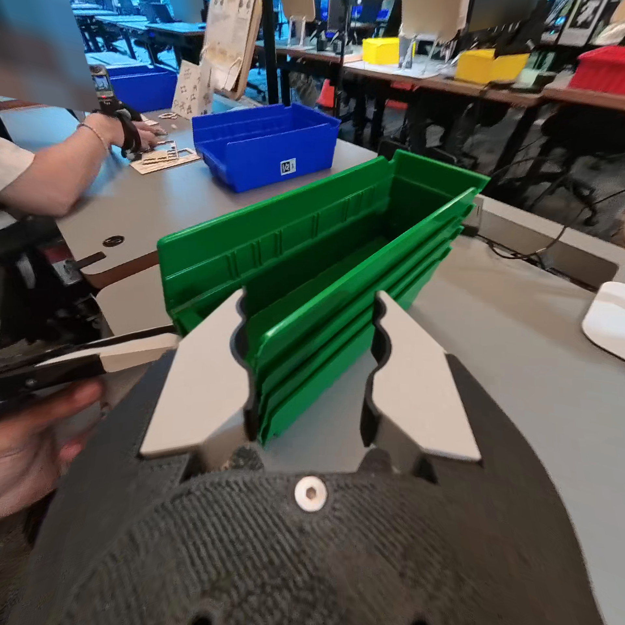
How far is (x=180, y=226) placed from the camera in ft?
1.644

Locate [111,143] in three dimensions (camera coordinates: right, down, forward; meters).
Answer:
(-0.480, -0.403, 0.625)

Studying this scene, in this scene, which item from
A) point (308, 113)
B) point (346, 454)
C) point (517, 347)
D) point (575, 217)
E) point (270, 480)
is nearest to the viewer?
point (270, 480)

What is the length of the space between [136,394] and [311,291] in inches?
8.91

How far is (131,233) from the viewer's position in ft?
1.582

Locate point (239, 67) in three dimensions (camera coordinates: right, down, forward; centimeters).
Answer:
(-20.8, -69.4, 74.4)

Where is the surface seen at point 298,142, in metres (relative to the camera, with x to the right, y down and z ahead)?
(-0.031, -0.375, 0.578)

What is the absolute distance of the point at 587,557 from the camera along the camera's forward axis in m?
0.215

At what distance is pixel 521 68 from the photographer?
1.374 m

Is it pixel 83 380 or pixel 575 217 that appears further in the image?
pixel 575 217

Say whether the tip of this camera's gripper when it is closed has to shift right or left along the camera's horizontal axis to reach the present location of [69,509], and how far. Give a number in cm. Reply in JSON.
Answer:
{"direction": "left", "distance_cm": 4.7}

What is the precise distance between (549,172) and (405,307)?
2449 millimetres

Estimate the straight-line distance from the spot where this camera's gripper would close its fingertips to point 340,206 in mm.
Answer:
151

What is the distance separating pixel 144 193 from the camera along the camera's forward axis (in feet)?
1.906

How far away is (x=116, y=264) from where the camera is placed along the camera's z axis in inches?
16.68

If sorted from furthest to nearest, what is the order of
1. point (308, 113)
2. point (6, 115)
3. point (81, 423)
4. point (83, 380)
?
point (6, 115) → point (308, 113) → point (81, 423) → point (83, 380)

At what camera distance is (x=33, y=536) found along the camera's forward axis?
1.223 feet

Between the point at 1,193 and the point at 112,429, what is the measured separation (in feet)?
2.111

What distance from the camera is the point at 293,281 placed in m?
0.276

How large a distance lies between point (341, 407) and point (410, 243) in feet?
0.620

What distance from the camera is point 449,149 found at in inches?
65.75

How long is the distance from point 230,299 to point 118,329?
0.328 meters

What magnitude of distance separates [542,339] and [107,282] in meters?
0.652

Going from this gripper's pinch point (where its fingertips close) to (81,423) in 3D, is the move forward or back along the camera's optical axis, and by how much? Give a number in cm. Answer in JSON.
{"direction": "forward", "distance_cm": 5.5}

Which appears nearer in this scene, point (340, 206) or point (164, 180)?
point (340, 206)

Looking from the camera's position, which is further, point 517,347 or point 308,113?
point 308,113

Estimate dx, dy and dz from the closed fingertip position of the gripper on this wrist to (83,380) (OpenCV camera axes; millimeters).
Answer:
(-163, 63, 34)
